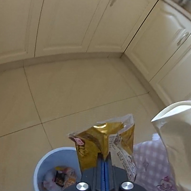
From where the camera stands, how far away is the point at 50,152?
1.469 ft

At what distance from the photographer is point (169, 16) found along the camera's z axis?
940mm

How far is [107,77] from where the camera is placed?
121.7 centimetres

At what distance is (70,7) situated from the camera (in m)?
0.777

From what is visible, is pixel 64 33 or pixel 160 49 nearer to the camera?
pixel 64 33

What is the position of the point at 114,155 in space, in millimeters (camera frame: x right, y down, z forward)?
(15, 48, 110)

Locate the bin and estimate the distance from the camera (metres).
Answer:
(44,163), 0.451 metres

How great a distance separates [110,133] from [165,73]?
1152 millimetres

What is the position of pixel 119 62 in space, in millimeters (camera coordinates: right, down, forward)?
(241, -336, 1433)

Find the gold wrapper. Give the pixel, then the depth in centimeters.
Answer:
(101, 144), 10.8 centimeters

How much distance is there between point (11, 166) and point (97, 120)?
58.4 centimetres

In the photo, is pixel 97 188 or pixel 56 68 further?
pixel 56 68

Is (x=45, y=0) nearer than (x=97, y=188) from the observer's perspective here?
No

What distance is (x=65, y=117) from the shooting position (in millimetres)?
857

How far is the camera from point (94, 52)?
4.090 feet

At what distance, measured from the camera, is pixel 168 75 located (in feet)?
3.520

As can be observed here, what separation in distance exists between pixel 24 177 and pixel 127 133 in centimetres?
68.3

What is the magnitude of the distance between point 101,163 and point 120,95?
1.066 meters

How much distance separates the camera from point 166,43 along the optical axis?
40.38 inches
